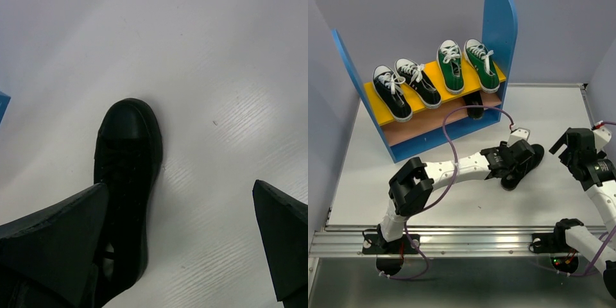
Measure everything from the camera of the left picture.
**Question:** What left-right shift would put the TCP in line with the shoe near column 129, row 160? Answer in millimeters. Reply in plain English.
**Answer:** The side offset from the fingertips to the shoe near column 129, row 160 works out to 66 mm to the left.

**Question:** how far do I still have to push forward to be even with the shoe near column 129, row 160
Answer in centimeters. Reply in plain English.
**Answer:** The remaining forward travel before the fingers are even with the shoe near column 129, row 160 is 11.4 cm.

